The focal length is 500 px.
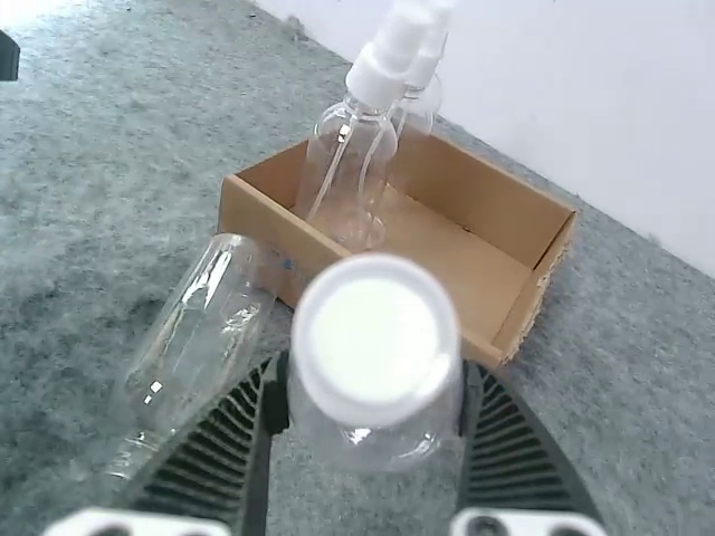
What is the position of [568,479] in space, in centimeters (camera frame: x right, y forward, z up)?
(3.4, 8.5, -3.6)

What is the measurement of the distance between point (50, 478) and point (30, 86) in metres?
0.27

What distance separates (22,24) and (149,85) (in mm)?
117

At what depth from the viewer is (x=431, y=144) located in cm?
35.4

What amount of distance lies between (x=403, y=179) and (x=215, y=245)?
16.7cm

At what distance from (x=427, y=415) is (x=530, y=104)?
1.372ft

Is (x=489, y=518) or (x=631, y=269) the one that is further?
(x=631, y=269)

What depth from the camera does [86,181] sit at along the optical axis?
0.956ft

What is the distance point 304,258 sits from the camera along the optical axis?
25.5 cm

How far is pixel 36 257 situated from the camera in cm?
24.8

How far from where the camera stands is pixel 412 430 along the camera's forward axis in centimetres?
11.3

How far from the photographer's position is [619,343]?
0.33m

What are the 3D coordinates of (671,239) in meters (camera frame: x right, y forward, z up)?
(0.265, 0.441, 0.026)

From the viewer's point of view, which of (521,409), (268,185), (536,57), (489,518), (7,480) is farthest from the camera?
(536,57)

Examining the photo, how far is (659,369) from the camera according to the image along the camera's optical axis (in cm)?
32.2

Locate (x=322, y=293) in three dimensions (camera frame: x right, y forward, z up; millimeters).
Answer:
(-11, 117, -6)

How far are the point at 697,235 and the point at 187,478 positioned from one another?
0.47 metres

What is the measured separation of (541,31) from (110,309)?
1.297 feet

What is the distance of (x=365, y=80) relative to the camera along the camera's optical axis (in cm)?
22.5

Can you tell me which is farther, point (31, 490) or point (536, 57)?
point (536, 57)

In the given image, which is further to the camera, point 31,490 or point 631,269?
point 631,269

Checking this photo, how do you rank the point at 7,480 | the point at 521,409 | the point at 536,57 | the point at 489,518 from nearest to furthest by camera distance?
the point at 489,518
the point at 521,409
the point at 7,480
the point at 536,57

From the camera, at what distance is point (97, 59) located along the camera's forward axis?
0.38 m
